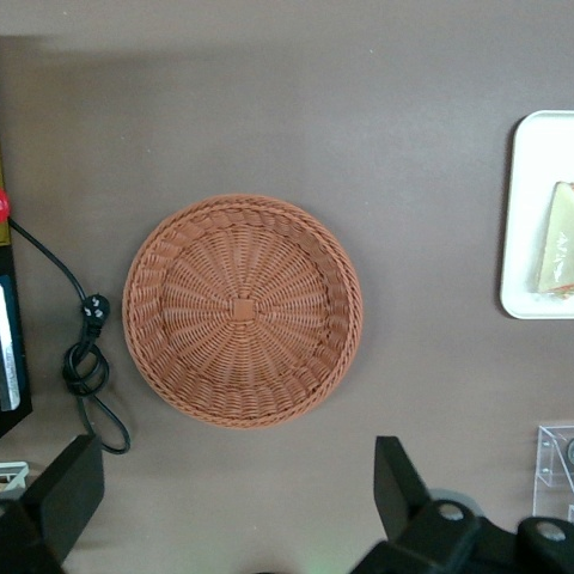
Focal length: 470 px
[request] From this photo, how wide is the round reddish-brown wicker basket?
A. 56.1 centimetres
B. 28.9 centimetres
C. 7.7 centimetres
D. 14.9 centimetres
[reply] B.
